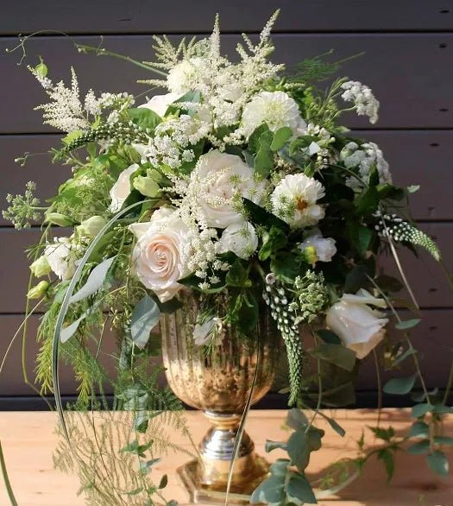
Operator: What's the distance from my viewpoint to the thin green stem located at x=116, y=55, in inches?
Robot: That's 46.3in.
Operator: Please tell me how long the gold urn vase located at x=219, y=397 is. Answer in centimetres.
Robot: That's around 23.7cm.
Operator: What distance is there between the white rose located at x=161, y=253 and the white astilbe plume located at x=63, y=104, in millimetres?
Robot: About 210mm apart.
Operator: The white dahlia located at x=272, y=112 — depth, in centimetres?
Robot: Approximately 105.4cm.
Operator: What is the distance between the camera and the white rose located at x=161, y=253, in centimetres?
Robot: That's 102.0cm.
